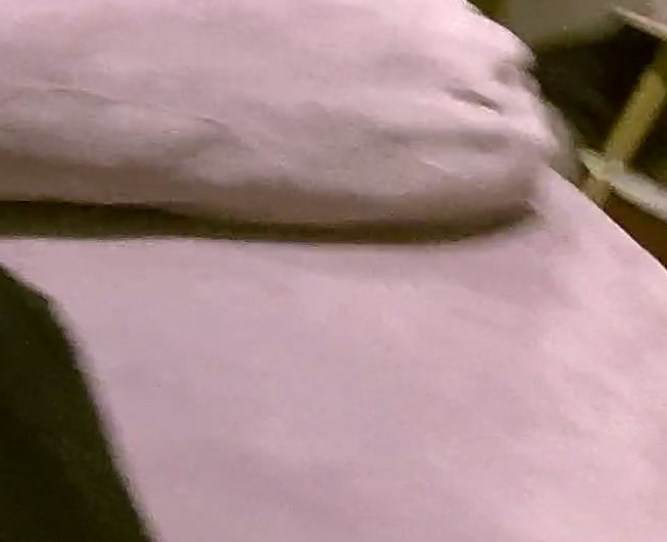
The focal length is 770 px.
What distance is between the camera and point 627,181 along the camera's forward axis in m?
1.94

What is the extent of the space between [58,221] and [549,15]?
2674mm

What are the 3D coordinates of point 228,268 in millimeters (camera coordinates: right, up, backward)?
(-50, 1, -368)

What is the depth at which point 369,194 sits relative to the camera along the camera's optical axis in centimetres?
42.2

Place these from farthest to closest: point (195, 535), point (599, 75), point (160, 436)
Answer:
point (599, 75)
point (160, 436)
point (195, 535)

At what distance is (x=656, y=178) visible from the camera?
6.870 feet

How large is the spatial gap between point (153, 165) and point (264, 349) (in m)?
0.12

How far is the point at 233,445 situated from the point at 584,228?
42.2 centimetres

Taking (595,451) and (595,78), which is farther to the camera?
(595,78)

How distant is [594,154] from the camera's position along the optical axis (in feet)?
6.64

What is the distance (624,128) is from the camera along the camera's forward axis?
1858 mm

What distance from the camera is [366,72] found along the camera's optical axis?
1.405 feet

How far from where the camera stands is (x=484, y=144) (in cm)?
46.5

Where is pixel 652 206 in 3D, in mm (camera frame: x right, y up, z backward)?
(829, 188, -1882)

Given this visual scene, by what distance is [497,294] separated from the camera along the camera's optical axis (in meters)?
0.42

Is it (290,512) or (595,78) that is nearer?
(290,512)

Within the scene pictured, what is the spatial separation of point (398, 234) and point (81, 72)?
0.672ft
